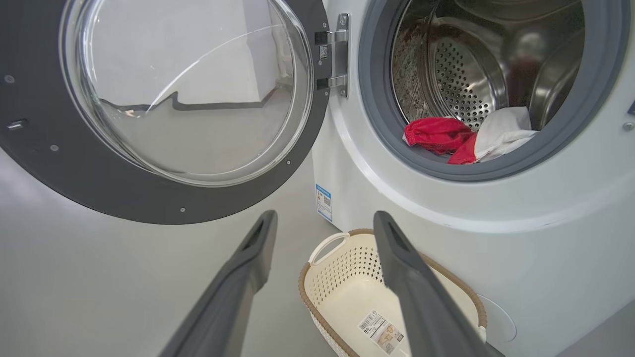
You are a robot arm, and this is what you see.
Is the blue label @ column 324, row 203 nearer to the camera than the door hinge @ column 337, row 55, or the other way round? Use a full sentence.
In the depth comparison of the door hinge @ column 337, row 55 and the blue label @ column 324, row 203, the closer one is the door hinge.
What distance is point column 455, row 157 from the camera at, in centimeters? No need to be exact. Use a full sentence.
The camera depth at point column 455, row 157 is 39 centimeters.
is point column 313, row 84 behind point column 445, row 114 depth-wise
no
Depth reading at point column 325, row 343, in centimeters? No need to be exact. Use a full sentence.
The camera sees point column 325, row 343 at a depth of 49 centimeters.
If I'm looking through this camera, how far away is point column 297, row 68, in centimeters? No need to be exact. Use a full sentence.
The distance from the camera to point column 297, row 68 is 41 centimeters.
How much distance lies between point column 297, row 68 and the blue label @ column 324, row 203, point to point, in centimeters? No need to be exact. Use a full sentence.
Measured in 3D, the distance from point column 297, row 68 to the blue label @ column 324, row 203 is 38 centimeters.
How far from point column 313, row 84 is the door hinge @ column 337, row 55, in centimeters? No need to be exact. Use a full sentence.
The 3D distance between the door hinge @ column 337, row 55 and point column 313, row 84 comes to 7 centimeters.
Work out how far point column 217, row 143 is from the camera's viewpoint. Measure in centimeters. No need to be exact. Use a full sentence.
Point column 217, row 143 sits 41 centimeters from the camera.
